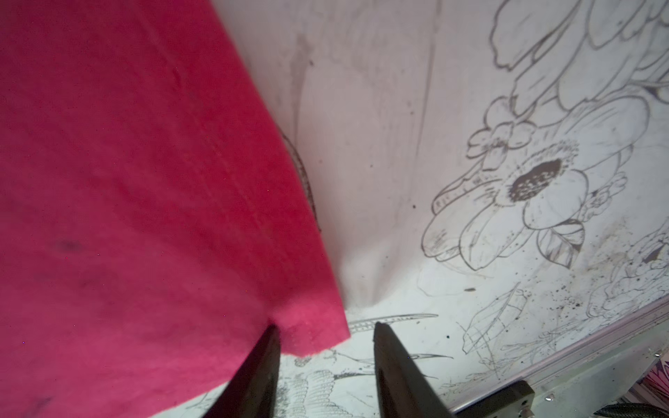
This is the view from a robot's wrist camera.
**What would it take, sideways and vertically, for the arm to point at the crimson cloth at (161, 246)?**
4.7cm to the left and 4.9cm up.

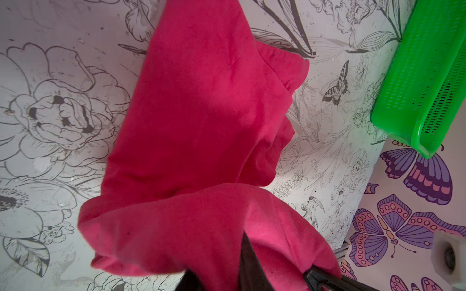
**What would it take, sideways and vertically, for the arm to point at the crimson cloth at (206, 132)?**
2.2cm to the left and 1.4cm up.

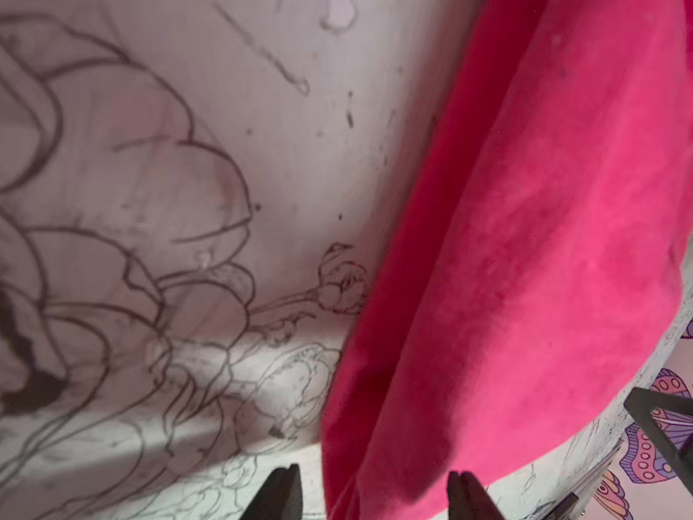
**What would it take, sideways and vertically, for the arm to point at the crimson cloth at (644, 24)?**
4.8cm to the right and 9.2cm up.

